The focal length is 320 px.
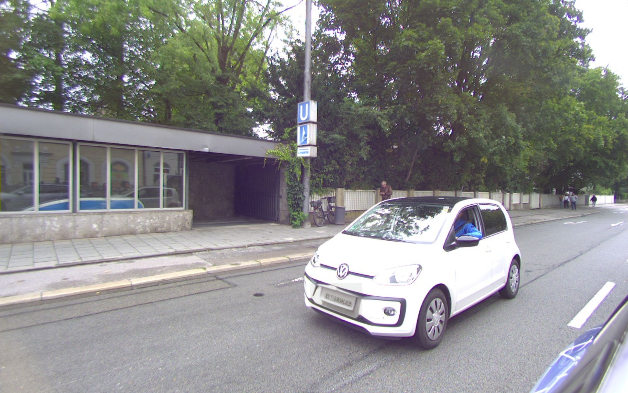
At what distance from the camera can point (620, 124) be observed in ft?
105

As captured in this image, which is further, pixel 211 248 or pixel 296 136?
pixel 296 136

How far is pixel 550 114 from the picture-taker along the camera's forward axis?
1701 centimetres

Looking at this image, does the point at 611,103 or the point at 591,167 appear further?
the point at 591,167

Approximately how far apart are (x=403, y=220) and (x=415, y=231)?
0.87ft

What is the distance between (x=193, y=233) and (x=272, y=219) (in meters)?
3.90

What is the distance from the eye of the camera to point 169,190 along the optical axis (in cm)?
1362

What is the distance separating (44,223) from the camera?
7896mm

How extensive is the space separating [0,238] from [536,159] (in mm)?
33937

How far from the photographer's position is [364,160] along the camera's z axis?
14781mm

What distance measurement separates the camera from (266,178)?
43.6ft

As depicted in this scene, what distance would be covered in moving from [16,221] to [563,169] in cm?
4851

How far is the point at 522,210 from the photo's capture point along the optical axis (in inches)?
1032

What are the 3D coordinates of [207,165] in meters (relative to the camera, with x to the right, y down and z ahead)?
(-4.60, -1.18, 14.66)

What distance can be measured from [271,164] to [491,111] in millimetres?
10105

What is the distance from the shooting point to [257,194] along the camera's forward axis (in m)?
13.7

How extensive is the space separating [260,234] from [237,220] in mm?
3523

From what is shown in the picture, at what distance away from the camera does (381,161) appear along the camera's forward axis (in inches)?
603

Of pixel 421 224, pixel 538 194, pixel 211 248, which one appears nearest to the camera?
pixel 421 224

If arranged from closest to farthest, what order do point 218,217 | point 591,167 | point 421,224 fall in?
point 421,224
point 218,217
point 591,167

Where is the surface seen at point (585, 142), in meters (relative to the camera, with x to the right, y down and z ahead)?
(23.65, -4.11, 27.81)

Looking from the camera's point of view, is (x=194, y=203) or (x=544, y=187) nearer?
(x=194, y=203)

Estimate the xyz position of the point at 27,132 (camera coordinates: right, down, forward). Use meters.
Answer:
(-6.32, -1.29, 7.27)
